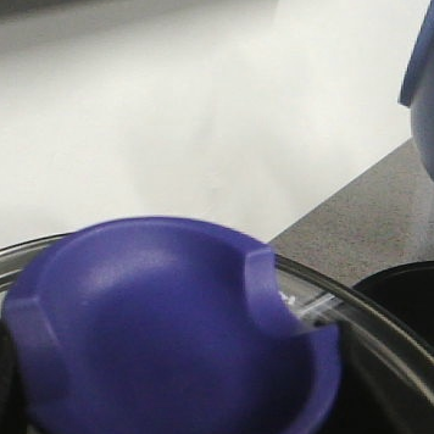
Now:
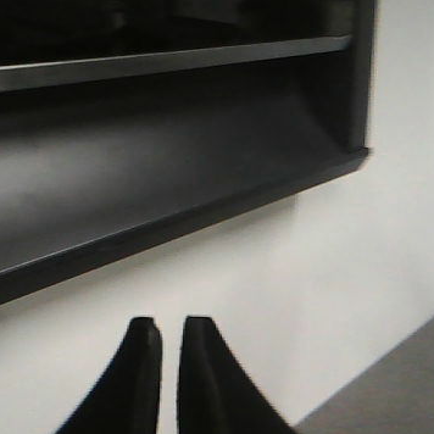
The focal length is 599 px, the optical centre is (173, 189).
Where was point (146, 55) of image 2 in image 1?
out of view
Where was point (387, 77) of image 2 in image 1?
out of view
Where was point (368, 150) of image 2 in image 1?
out of view
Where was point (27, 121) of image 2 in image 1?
out of view
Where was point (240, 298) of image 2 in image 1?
[214, 95]
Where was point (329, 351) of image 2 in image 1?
[306, 171]
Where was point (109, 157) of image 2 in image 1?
out of view
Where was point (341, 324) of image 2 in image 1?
[320, 142]
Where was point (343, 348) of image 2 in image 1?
[320, 169]
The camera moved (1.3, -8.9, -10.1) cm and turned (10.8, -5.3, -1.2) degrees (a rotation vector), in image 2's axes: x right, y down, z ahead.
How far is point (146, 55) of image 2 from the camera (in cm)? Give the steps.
In image 1: out of view, so can't triangulate
Depth by eye ≈ 38.7 cm
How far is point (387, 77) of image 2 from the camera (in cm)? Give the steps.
In image 1: out of view, so can't triangulate
Depth by eye ≈ 69.5 cm
